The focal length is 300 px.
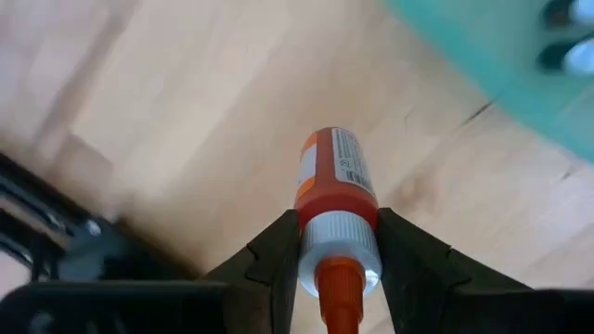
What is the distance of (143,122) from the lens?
0.237m

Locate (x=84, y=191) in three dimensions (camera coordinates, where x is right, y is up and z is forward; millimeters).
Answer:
(-187, -18, 260)

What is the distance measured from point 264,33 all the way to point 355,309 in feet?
0.628

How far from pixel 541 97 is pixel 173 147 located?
0.280m

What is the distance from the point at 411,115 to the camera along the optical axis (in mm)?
224

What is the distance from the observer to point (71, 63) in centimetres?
22.4

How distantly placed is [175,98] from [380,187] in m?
0.175

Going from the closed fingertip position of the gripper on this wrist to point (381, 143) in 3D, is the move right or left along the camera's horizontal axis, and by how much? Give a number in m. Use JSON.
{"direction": "right", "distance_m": 0.053}

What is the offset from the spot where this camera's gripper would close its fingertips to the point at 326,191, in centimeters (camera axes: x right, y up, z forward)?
(-0.1, 1.2, -0.7)

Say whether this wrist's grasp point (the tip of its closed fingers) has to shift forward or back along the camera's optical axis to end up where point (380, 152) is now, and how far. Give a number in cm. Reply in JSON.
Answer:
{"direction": "forward", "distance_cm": 12.5}

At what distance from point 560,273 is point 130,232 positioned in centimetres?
38.4

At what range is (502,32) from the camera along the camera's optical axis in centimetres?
20.1

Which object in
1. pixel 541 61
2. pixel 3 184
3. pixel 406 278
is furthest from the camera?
pixel 3 184

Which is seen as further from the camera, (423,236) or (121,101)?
(121,101)

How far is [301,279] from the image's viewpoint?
0.299 feet

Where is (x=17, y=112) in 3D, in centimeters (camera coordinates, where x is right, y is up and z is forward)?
(-22.7, 4.7, 23.9)

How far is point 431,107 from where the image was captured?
0.221 metres

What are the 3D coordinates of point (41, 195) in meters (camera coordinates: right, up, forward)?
(-0.218, -0.020, 0.251)

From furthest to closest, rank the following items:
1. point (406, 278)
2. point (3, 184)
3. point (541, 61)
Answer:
point (3, 184)
point (541, 61)
point (406, 278)

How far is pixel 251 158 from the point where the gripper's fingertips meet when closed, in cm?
14.4

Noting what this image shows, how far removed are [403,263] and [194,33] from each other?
212 mm

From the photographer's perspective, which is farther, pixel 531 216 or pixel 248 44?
pixel 531 216

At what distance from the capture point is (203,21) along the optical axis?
8.26 inches

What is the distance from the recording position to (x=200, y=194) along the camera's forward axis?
255mm

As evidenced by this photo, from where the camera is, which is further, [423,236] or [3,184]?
[3,184]

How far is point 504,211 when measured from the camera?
0.246 metres

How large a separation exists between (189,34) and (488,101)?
22.1 cm
